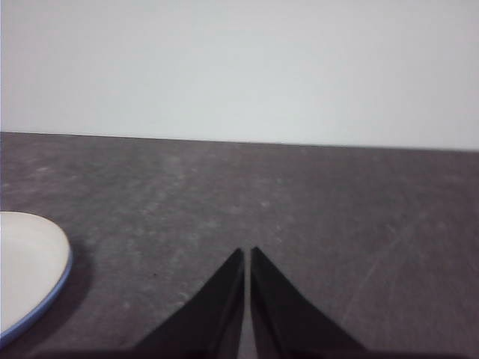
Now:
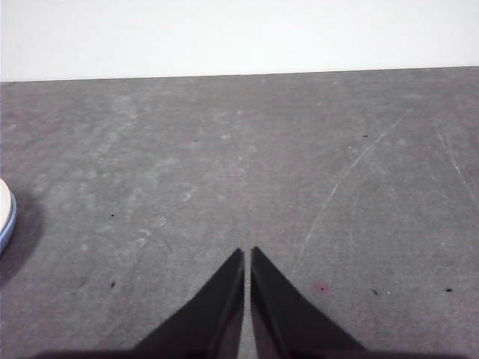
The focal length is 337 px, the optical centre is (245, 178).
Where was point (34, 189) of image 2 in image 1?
[87, 241]
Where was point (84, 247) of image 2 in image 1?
[127, 306]
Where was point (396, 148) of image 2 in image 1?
[436, 232]
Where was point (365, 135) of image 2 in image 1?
[404, 215]
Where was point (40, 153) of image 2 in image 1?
[95, 206]
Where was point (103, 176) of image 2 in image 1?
[150, 233]
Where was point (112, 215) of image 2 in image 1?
[155, 275]
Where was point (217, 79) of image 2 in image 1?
[260, 146]
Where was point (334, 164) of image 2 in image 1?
[372, 244]
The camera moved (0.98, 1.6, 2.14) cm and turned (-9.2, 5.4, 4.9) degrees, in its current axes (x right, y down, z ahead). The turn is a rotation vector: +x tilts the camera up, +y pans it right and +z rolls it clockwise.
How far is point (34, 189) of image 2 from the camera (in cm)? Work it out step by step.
Match in image 1: (87, 241)
Lens distortion: small
With the camera's turn undone = (87, 241) rotated by (9.2, -5.4, -4.9) degrees = (54, 203)
Shift in x = 54 - 34 = 20 px
Pixels from centre = 54 - 245 = -191 px
Depth = (focal length * move right - pixels from centre * move ahead) / shift = (337 * 0.98 - (-191) * 2.14) / 20 = (330.26 - (-408.74)) / 20 = 739 / 20 = 37.0 cm
